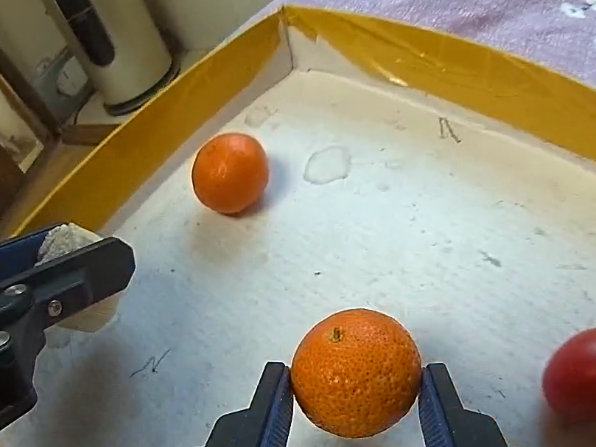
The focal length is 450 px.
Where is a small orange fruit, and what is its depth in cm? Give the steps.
Position in the image: (232, 170)
Opposite edges: (229, 133), (229, 214)
Size in the image = 214 − 133 = 81 px
Real size ≈ 3.4 cm
Depth = focal length × real size ÷ size in the image = 450 × 3.4 ÷ 81 = 18.9 cm
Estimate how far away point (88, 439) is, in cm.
14.8
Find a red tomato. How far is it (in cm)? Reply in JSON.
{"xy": [592, 380], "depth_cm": 11.5}
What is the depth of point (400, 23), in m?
0.19
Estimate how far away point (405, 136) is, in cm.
20.7
